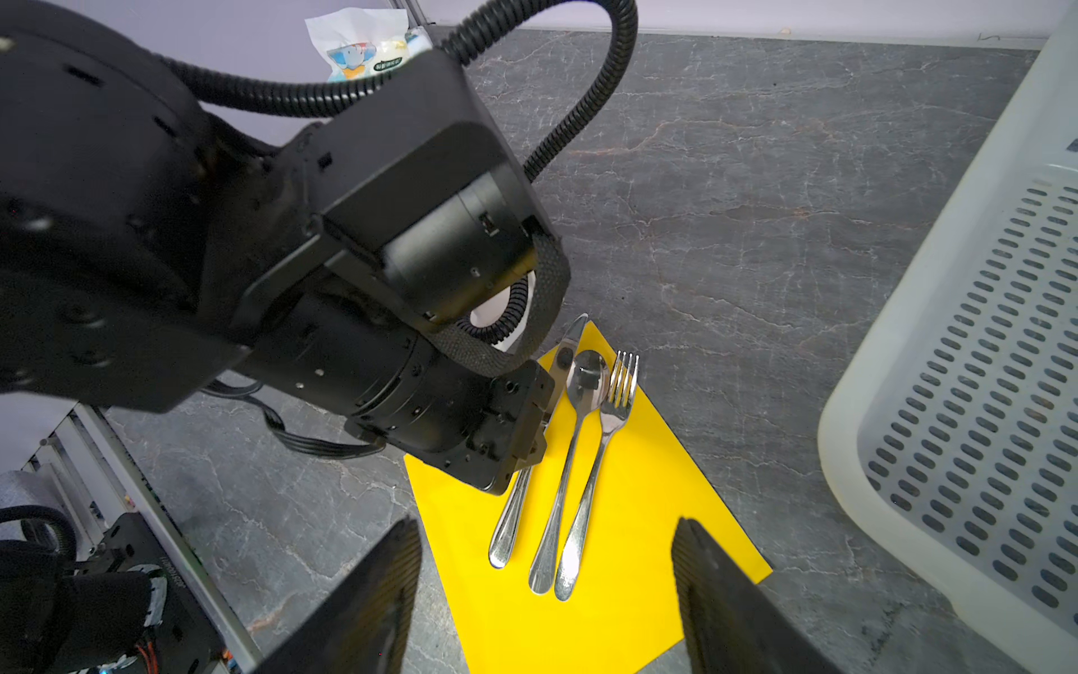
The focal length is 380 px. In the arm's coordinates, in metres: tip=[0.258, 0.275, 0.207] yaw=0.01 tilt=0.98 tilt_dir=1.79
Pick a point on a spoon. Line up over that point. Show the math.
Spoon: pixel (589, 373)
Where the gripper would land: (622, 536)
Offset right in the picture ~ -0.014 m
Offset up in the picture ~ 0.110 m
Picture right, in the arm's axes = (cos(yaw), sin(yaw)) = (cos(0.01), sin(0.01)) = (1.000, 0.010)
Picture up, in the arm's axes = (-sin(yaw), cos(yaw)) = (-0.010, 1.000)
Move = offset right * picture right + offset up * picture up = -0.014 * (1.000, 0.010) + 0.110 * (-0.010, 1.000) = (-0.015, 0.110) m
Target = tip + move = (0.258, 0.275) + (-0.015, 0.110) = (0.243, 0.385) m
Distance to move = sqrt((-0.015)**2 + 0.110**2) = 0.111 m
Lined up already (within 0.02 m)? 0.111 >= 0.02, so no
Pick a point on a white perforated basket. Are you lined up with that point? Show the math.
White perforated basket: pixel (949, 424)
Where the gripper would land: (622, 536)
Offset right in the picture ~ 0.203 m
Offset up in the picture ~ 0.056 m
Picture right, in the arm's axes = (cos(yaw), sin(yaw)) = (cos(0.01), sin(0.01)) = (1.000, 0.010)
Picture up, in the arm's axes = (-sin(yaw), cos(yaw)) = (-0.010, 1.000)
Move = offset right * picture right + offset up * picture up = 0.203 * (1.000, 0.010) + 0.056 * (-0.010, 1.000) = (0.202, 0.058) m
Target = tip + move = (0.258, 0.275) + (0.202, 0.058) = (0.460, 0.333) m
Distance to move = sqrt(0.202**2 + 0.058**2) = 0.210 m
Lined up (within 0.02 m)? 0.210 >= 0.02, so no
